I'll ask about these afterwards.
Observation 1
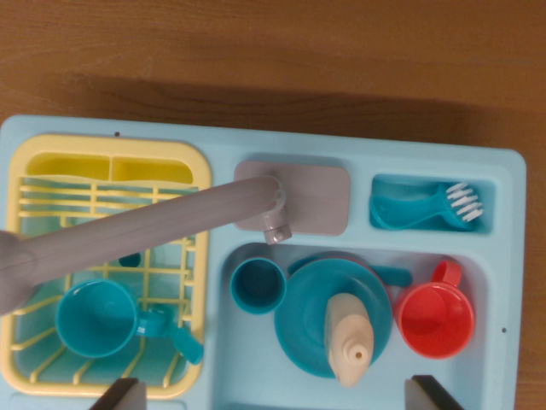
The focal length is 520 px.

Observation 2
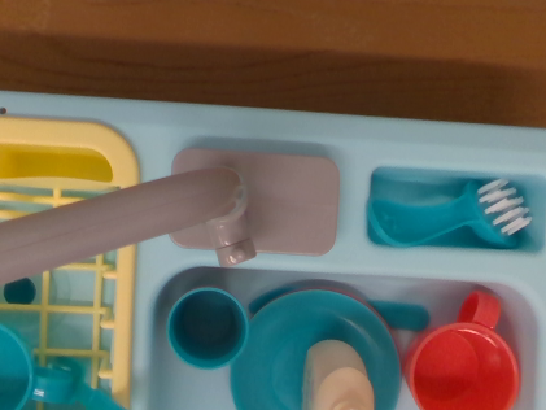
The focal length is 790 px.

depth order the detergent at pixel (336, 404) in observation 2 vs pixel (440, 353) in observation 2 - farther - Pixel (440, 353) in observation 2
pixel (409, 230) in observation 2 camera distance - 0.595 m
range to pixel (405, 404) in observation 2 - 0.642 m
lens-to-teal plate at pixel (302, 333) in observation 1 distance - 0.591 m
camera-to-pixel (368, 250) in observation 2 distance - 0.576 m
